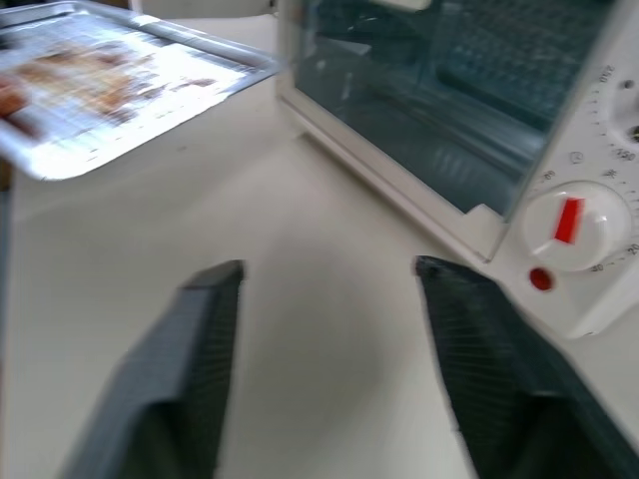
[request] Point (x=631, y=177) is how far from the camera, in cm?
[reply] 16.2 cm.
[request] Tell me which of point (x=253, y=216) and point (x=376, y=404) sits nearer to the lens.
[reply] Point (x=376, y=404).
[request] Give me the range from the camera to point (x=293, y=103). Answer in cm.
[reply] 33.3 cm.
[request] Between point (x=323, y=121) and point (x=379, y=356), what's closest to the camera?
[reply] Point (x=379, y=356).
